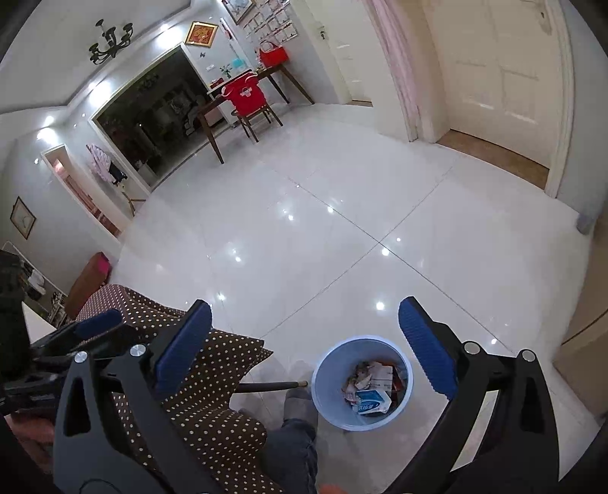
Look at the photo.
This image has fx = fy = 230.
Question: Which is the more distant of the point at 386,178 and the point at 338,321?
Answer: The point at 386,178.

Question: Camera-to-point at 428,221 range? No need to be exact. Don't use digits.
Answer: Three feet.

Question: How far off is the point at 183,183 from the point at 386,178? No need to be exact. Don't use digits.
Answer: Ten feet.

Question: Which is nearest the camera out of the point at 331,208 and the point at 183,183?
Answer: The point at 331,208.

